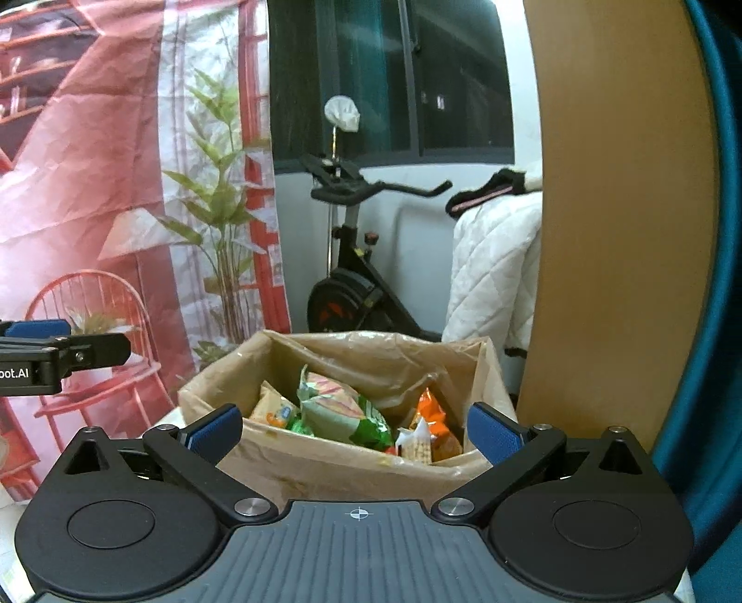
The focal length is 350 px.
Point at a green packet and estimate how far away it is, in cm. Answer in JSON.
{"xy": [333, 409], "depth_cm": 34.5}
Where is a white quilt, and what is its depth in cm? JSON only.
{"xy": [495, 237], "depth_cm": 72.6}
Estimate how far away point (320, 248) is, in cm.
171.1
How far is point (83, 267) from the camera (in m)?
0.723
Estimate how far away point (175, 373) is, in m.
1.015
